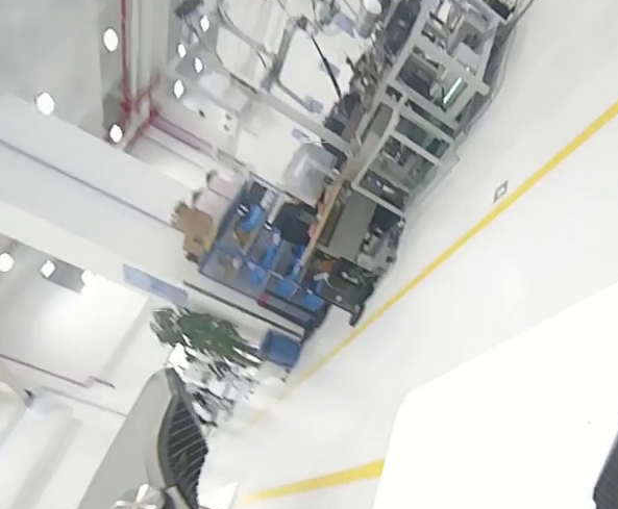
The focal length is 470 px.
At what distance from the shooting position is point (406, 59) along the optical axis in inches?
160.43

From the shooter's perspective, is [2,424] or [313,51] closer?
[313,51]

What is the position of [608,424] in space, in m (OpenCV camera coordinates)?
(0.315, 0.177, 0.414)

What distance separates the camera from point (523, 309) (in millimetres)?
1901

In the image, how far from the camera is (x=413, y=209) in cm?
430.1

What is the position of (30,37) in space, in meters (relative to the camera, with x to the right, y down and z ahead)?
(-2.796, -2.177, 6.173)

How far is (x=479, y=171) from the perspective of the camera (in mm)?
3198

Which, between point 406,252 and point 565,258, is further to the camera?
point 406,252

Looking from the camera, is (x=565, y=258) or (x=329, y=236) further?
(x=329, y=236)

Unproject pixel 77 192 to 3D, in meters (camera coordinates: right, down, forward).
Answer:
(-2.248, -0.548, 5.530)

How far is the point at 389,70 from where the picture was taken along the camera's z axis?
12.973 feet

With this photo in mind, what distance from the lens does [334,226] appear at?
4.373m

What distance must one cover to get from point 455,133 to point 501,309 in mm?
2346

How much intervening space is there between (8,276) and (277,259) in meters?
3.964

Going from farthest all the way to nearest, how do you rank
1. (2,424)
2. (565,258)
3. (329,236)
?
1. (2,424)
2. (329,236)
3. (565,258)

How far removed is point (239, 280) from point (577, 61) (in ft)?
12.146

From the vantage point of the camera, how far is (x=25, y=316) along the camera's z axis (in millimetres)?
6846

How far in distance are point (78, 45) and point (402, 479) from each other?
714.3 cm

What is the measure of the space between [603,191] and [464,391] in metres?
1.516

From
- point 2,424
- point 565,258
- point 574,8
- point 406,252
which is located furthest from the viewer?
point 2,424

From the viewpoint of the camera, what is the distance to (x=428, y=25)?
3.967m

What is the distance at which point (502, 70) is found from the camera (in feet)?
12.376

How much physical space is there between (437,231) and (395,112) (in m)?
1.162
